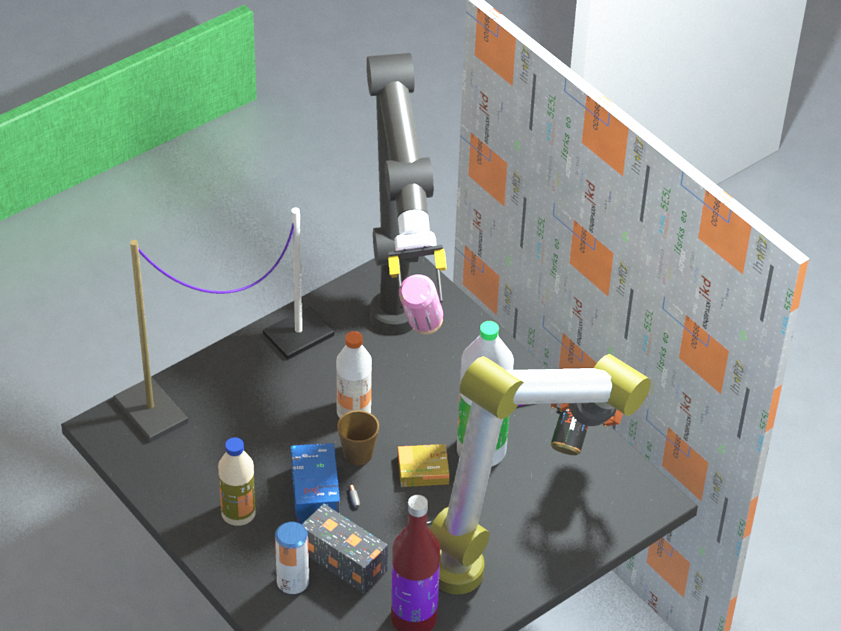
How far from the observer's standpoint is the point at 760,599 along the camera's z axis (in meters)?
4.418

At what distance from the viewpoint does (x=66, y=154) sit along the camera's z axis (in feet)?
16.817

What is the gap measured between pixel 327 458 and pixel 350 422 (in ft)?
0.313

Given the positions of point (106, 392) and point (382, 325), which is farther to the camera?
point (106, 392)

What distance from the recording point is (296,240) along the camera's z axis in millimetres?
3884

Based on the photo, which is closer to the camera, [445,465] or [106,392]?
[445,465]

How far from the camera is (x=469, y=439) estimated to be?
3.475m

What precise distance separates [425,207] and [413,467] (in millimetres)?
456

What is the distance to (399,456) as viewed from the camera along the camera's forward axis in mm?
3838

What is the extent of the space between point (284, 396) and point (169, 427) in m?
0.220

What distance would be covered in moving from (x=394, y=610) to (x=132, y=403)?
666 millimetres

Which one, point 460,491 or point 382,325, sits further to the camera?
point 382,325

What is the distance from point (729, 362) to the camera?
3.777 metres

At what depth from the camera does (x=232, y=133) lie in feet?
17.559

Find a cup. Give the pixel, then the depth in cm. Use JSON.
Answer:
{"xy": [358, 436], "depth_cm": 387.8}

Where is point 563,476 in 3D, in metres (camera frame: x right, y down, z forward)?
(0.251, 0.282, 3.850)

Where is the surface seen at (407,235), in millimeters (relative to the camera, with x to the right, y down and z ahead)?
(-22, -134, 3703)

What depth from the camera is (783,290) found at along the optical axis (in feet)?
11.667
